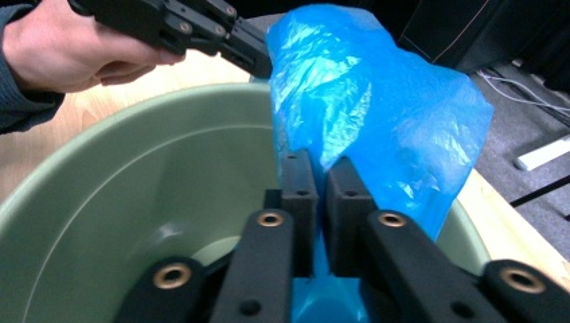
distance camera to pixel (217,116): 188 mm.
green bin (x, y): (133,175)
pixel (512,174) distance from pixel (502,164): 57 mm.
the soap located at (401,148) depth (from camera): Soap not found.
